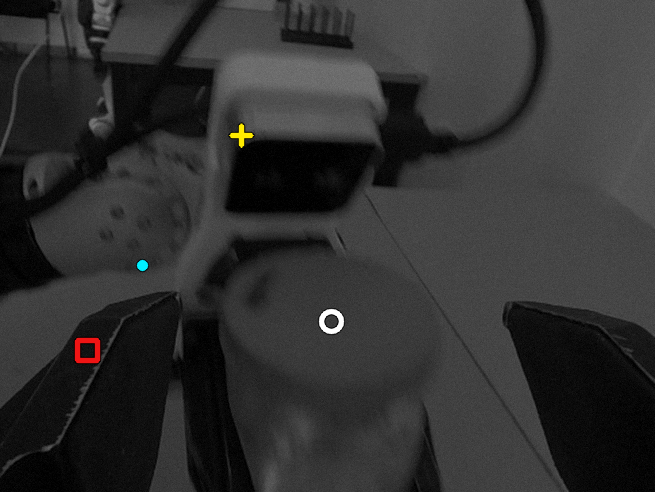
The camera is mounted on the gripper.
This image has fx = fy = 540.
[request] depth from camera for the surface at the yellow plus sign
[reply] About 13.1 cm.
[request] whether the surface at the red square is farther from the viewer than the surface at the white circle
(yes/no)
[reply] No.
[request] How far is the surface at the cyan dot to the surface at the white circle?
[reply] About 17.3 cm.
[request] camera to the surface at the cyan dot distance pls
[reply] About 25.4 cm.
